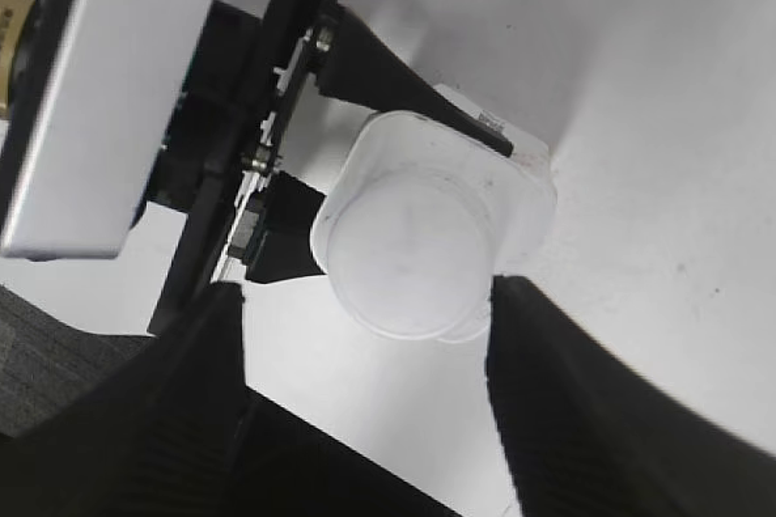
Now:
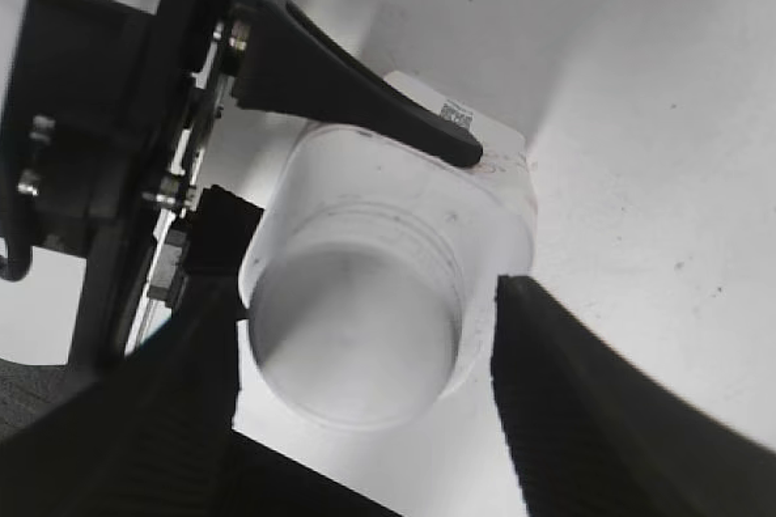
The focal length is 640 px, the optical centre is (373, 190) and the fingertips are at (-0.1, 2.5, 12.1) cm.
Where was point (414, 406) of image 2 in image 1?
[455, 316]
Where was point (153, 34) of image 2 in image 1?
[261, 33]
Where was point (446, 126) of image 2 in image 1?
[483, 126]
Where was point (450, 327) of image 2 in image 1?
[489, 255]
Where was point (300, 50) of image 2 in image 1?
[374, 50]
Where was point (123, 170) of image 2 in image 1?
[234, 134]
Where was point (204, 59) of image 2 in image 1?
[289, 60]
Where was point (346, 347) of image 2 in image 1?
[404, 269]
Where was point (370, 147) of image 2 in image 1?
[425, 128]
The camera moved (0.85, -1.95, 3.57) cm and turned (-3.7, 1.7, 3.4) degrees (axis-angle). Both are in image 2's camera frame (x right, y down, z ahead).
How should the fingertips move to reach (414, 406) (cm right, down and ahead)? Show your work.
Same point in image 1: (455, 316)
Lens distortion: small
With the camera's turn undone = (455, 316) rotated by (3.7, -1.7, -3.4) degrees = (441, 269)
Parallax in y = 269 − 406 = -137 px
Pixels from centre = 269 − 190 = 79 px
Depth = (focal length × move down − pixels from centre × move ahead) / parallax = (640 × (-1.95) − 79 × 3.57) / (-137) = (-1248 − 282.03) / (-137) = -1530.03 / (-137) = 11.2 cm
Right of the camera = (x − centre x) × depth / focal length = (414 − 373) × 11.2 / 640 = 0.7 cm
Down from the camera = (y − centre y) × depth / focal length = (406 − 190) × 11.2 / 640 = 3.8 cm
From the fingertips = (right, down, depth) − fingertips = (0.7, 3.8, 11.2) − (-0.1, 2.5, 12.1) = (0.8, 1.3, -0.9) cm
Is that point where the fingertips would close? yes
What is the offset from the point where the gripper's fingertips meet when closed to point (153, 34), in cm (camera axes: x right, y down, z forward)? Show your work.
Same point in image 1: (261, 33)
Lens distortion: small
With the camera's turn undone = (261, 33) rotated by (3.7, -1.7, -3.4) degrees = (229, -5)
Parallax in x = 229 − 153 = 76 px
Pixels from centre = 229 − 373 = -144 px
Depth = (focal length × move right − pixels from centre × move ahead) / parallax = (640 × 0.85 − (-144) × 3.57) / 76 = (544 − (-514.08)) / 76 = 1058.08 / 76 = 13.9 cm
Right of the camera = (x − centre x) × depth / focal length = (153 − 373) × 13.9 / 640 = -4.8 cm
Down from the camera = (y − centre y) × depth / focal length = (34 − 190) × 13.9 / 640 = -3.4 cm
From the fingertips = (right, down, depth) − fingertips = (-4.8, -3.4, 13.9) − (-0.1, 2.5, 12.1) = (-4.7, -5.9, 1.8) cm
Is that point where the fingertips would close? no
